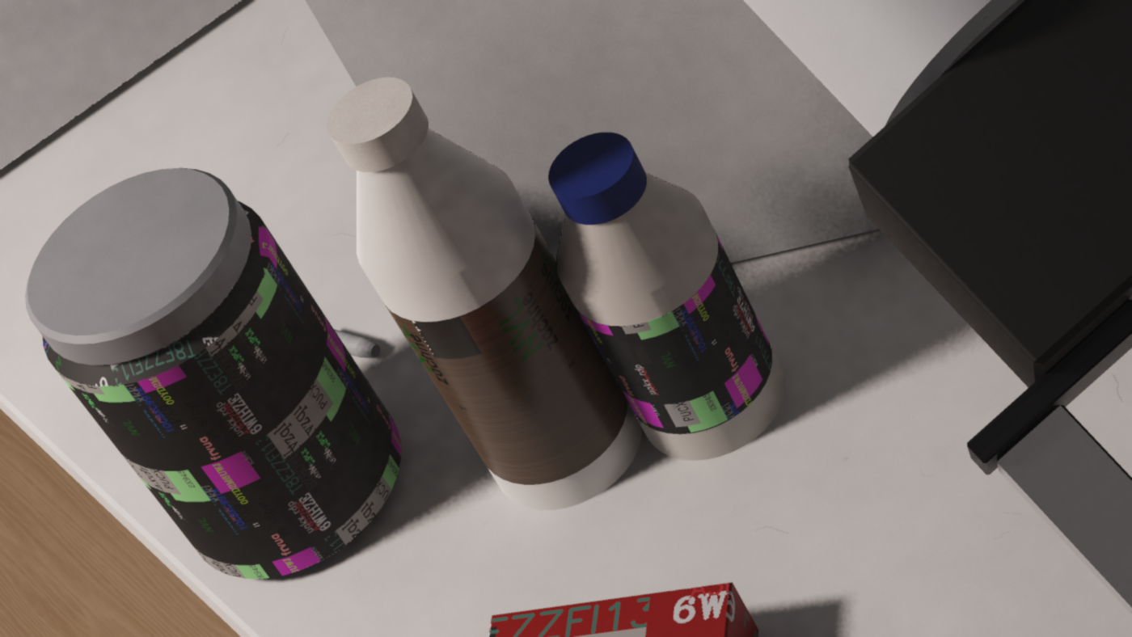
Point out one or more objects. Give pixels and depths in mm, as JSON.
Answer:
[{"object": "bottle", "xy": [662, 302], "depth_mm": 859}]

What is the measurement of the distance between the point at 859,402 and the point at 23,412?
0.37 m

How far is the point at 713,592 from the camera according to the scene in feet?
2.73

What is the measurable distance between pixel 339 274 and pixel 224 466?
0.566 feet

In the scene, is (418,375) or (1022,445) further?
(418,375)

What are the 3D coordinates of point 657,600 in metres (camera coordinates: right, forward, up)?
(0.030, 0.840, -0.092)

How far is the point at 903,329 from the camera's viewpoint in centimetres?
91.9

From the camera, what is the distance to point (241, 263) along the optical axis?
0.88 m

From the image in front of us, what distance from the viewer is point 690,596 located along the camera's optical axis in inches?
32.91

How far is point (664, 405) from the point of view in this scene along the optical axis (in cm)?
89.4

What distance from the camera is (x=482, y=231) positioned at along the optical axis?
841 mm

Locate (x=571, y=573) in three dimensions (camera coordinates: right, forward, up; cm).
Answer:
(0.2, 90.1, -8.9)

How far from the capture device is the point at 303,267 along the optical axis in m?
1.07

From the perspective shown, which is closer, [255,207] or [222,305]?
[222,305]

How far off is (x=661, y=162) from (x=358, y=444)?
0.15m

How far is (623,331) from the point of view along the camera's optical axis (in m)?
0.87

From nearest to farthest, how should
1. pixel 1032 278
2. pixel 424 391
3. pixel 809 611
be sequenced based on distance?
pixel 1032 278 < pixel 809 611 < pixel 424 391

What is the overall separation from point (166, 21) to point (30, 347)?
182 mm
